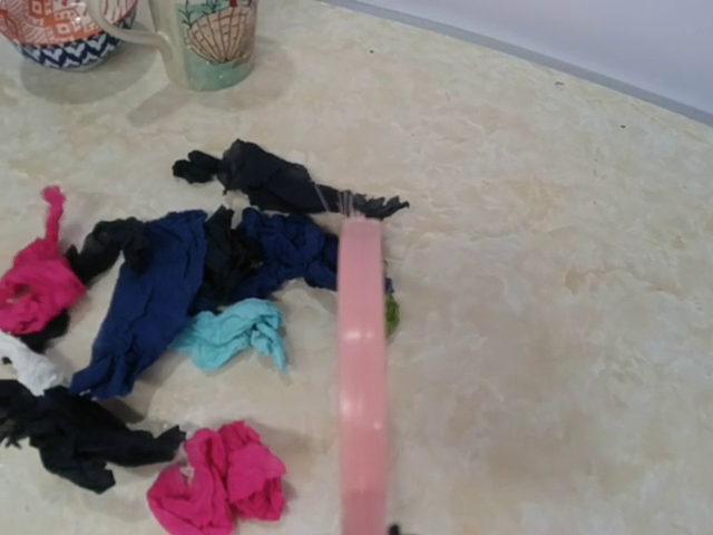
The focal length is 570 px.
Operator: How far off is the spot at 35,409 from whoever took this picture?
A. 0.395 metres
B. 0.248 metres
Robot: B.
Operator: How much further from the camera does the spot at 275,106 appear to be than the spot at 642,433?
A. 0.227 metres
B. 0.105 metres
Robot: B.
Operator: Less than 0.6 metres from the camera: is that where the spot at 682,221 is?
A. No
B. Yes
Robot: B.
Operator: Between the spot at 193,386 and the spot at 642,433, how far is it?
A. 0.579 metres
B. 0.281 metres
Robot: B.
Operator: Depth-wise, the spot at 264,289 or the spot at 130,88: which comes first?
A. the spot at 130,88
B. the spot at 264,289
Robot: B.
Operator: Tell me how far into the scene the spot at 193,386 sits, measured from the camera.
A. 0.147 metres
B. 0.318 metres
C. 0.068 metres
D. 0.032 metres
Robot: B.
